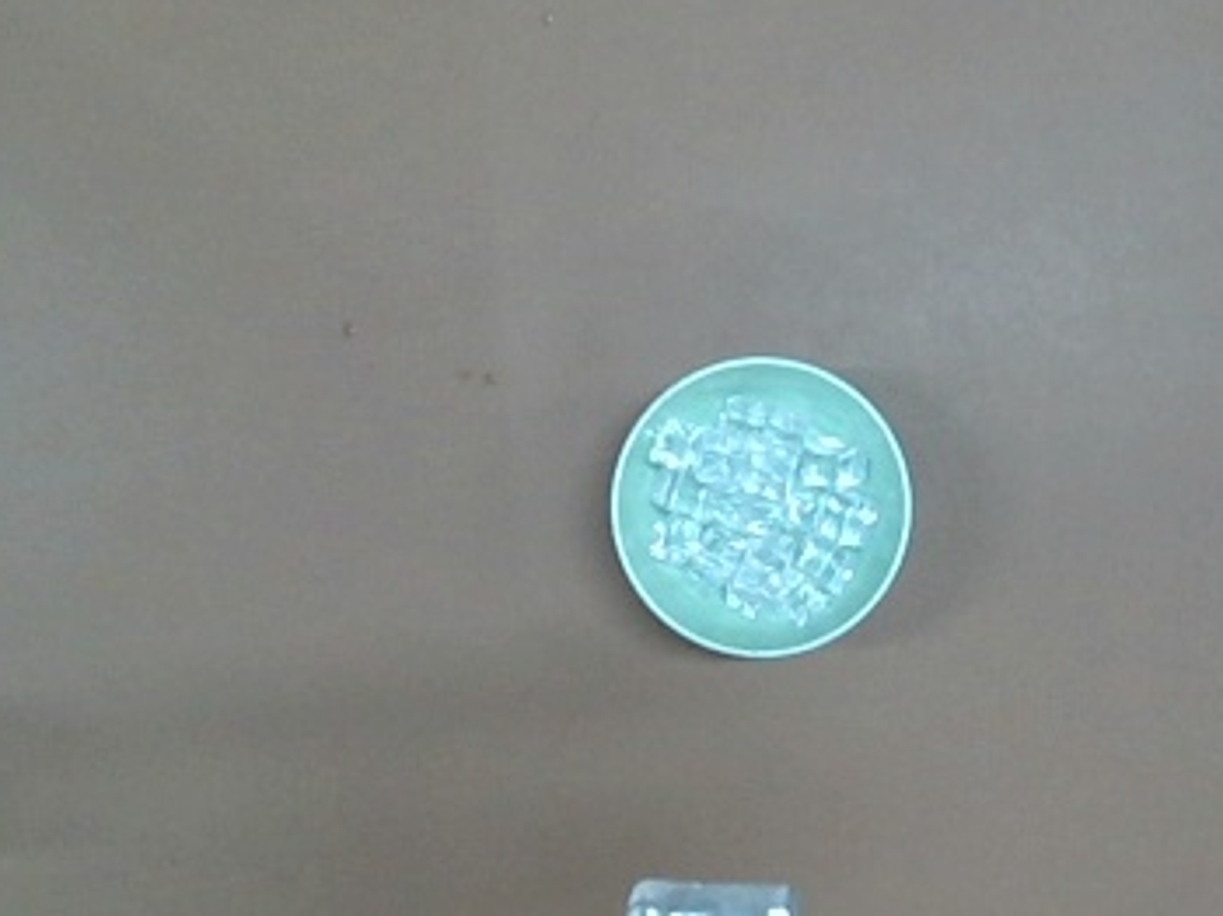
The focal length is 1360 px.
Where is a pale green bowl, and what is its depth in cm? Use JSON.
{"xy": [794, 386], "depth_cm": 62.3}
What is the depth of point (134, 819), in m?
0.660
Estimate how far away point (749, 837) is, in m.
0.668
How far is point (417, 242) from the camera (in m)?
0.644
